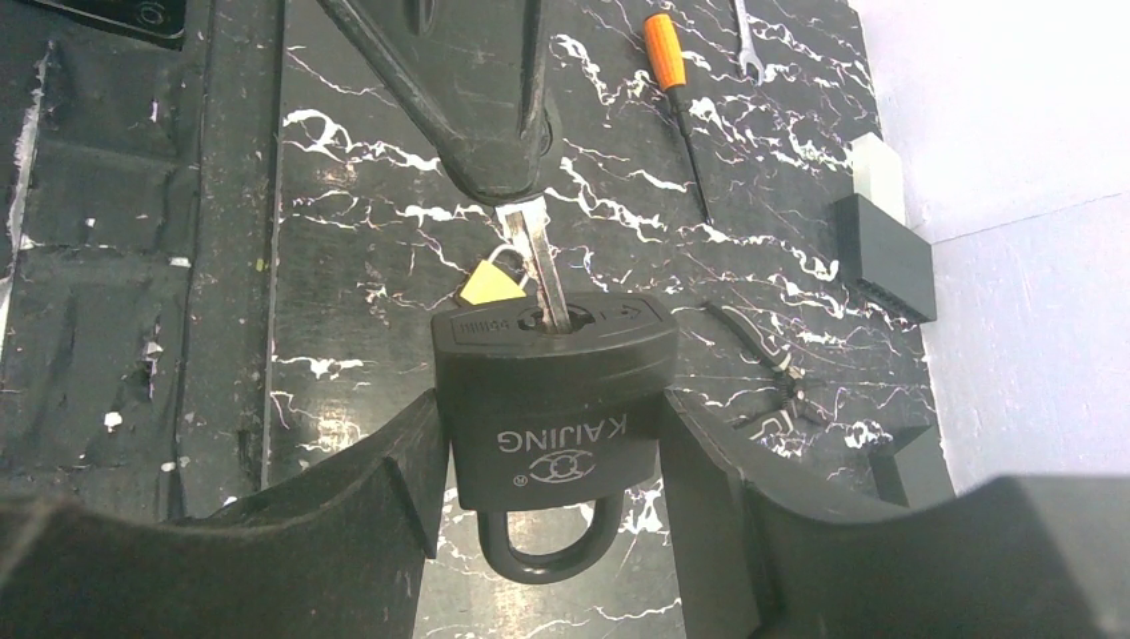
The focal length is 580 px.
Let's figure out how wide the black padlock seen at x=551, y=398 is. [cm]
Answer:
4.7cm.
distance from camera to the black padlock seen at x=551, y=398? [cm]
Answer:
12.5cm.
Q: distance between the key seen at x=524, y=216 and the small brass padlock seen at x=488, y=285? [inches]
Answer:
9.1in.
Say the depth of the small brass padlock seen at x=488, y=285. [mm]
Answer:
352mm.
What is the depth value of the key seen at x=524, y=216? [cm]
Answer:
12.4cm.
